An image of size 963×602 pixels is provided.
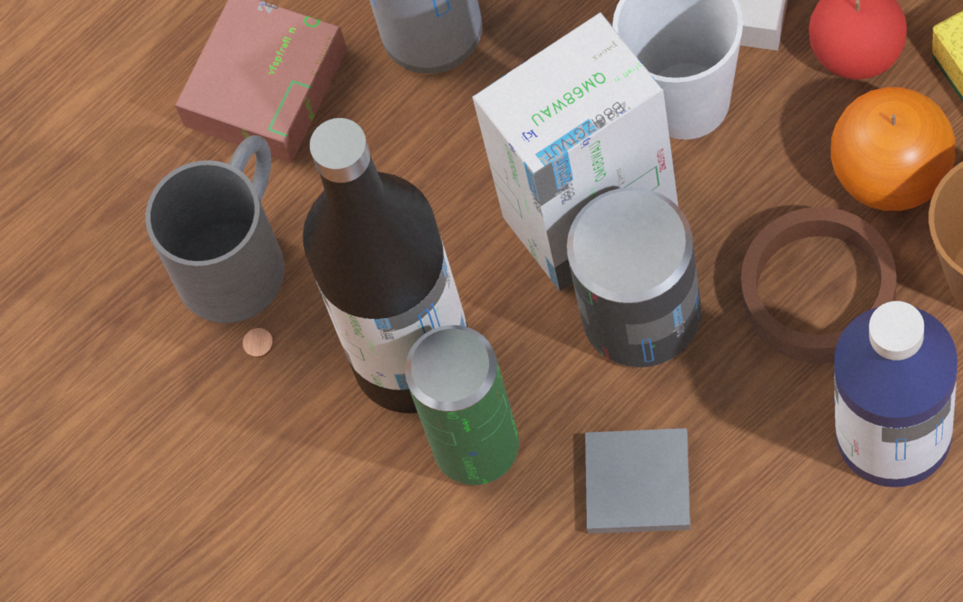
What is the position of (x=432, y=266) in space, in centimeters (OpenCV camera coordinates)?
(-2.8, -1.9, 175.7)

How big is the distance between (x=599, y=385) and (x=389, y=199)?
253mm

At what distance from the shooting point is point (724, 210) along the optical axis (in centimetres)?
193.9

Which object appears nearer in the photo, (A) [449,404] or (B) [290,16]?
(A) [449,404]

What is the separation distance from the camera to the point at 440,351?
5.830ft

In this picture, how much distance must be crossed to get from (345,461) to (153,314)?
0.530ft

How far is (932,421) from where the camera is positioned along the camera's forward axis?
1770 mm

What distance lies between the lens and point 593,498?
6.115ft

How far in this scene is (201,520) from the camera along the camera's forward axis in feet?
6.224

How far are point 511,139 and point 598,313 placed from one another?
0.125 metres

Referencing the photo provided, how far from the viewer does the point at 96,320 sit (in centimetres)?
195.8

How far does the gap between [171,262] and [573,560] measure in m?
0.301

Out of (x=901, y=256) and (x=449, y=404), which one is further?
(x=901, y=256)

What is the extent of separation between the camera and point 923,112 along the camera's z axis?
187.8 cm

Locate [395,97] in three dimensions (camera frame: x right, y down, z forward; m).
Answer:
(-0.055, -0.131, 1.996)

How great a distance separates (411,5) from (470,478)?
0.963 feet

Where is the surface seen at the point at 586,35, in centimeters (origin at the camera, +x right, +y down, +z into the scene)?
(6.1, -15.4, 180.6)

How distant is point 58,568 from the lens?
189.5 centimetres

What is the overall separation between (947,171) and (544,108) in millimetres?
267

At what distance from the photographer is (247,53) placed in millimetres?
1985
